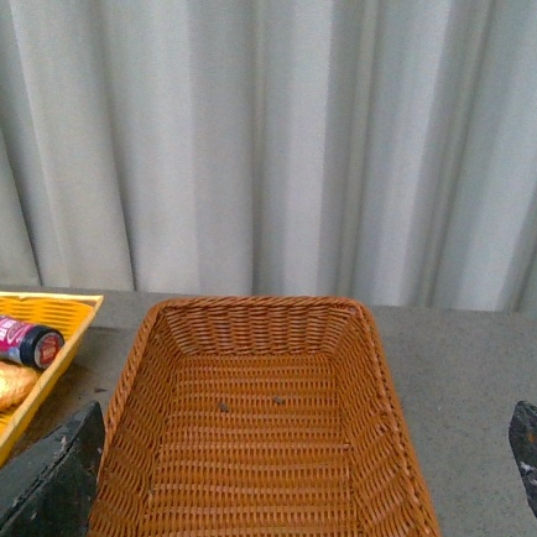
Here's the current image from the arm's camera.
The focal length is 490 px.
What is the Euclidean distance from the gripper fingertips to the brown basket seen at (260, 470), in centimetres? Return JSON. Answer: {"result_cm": 33.7}
